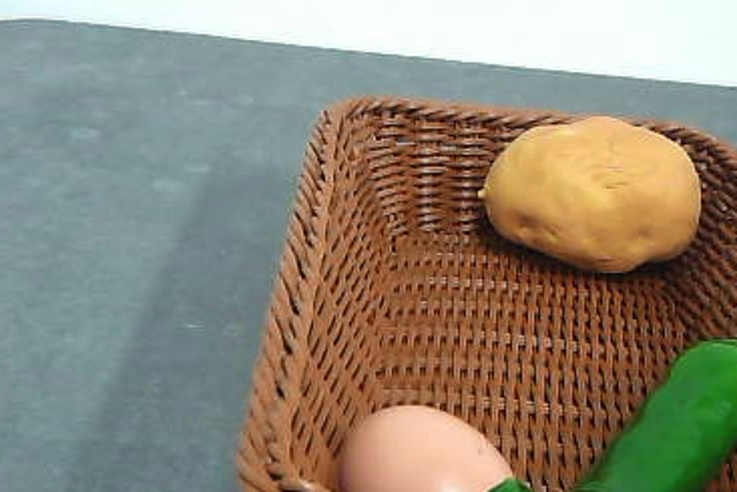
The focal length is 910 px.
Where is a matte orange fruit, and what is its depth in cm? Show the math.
Position in the image: (595, 193)
Endpoints: (500, 154), (695, 230)
Span in the image = sqrt((695 - 500)**2 + (230 - 154)**2) = 209 px
Real span ~ 9.1 cm
Distance = focal length * real span / span in the image = 910 * 9.1 / 209 = 39.6 cm
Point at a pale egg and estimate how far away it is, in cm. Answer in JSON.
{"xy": [422, 464], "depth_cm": 24.4}
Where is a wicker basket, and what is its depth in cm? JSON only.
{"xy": [324, 254], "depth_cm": 31.0}
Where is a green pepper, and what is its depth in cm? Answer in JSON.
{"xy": [659, 448], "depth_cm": 27.7}
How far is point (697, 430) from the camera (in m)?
0.283
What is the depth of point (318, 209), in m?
0.332
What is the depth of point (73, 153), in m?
0.503
